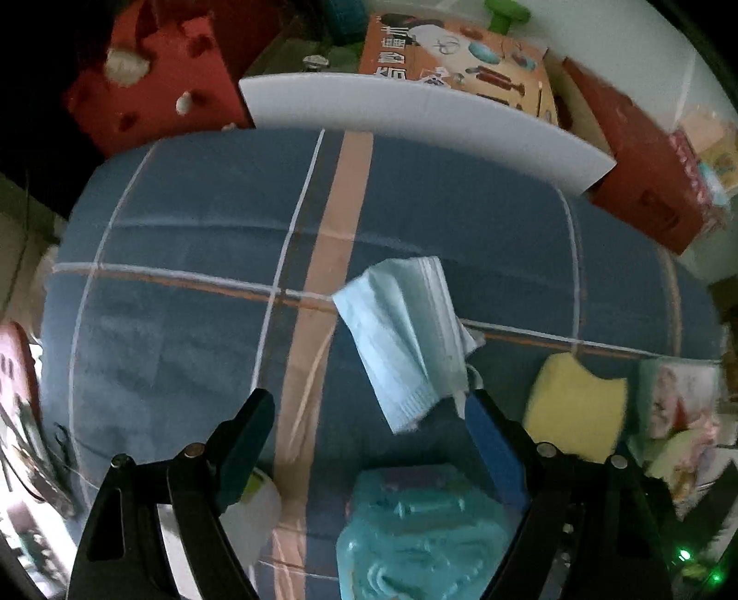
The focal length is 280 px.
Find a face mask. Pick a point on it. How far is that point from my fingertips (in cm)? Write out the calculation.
Where the fingertips would meet: at (366, 391), depth: about 13.1 cm
Face mask: at (406, 341), depth: about 14.6 cm
Forward = object depth - fingertip depth = 14.6 - 13.1 = 1.5 cm
Right of the fingertips: about 2.0 cm
Down from the fingertips: about -2.2 cm
Distance = sqrt(forward^2 + right^2 + down^2) = sqrt(1.5^2 + 2.0^2 + (-2.2)^2) = 3.3 cm
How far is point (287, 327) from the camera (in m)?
0.176
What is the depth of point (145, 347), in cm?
16.5
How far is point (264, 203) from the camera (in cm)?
19.0
